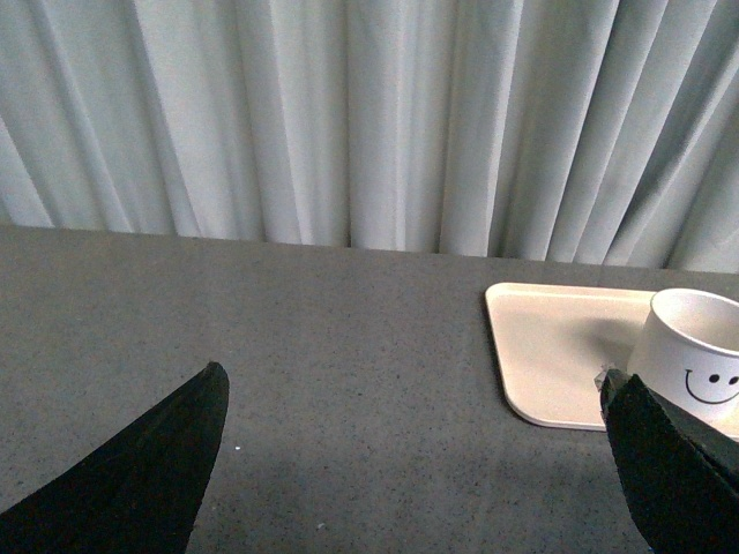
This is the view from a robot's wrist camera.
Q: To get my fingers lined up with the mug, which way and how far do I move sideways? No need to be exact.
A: Roughly 24 cm to the right for the mug.
